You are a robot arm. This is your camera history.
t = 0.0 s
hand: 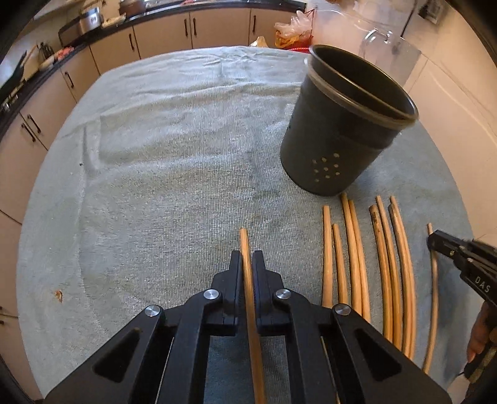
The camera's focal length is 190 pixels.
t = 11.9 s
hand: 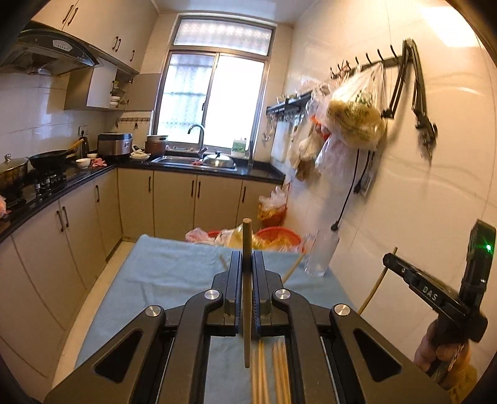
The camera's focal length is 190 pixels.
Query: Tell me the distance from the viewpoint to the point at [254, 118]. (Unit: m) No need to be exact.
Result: 1.95
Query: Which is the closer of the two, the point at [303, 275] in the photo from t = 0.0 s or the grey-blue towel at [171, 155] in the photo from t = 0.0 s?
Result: point at [303, 275] in the photo from t = 0.0 s
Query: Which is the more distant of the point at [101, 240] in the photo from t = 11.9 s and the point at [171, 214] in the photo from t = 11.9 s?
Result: point at [171, 214] in the photo from t = 11.9 s
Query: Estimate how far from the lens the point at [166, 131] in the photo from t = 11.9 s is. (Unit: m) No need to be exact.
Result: 1.89
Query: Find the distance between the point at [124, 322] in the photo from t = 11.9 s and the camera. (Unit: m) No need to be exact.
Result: 0.30
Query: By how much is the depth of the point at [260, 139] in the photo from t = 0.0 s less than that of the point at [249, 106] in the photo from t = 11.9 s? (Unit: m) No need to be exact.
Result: 1.74
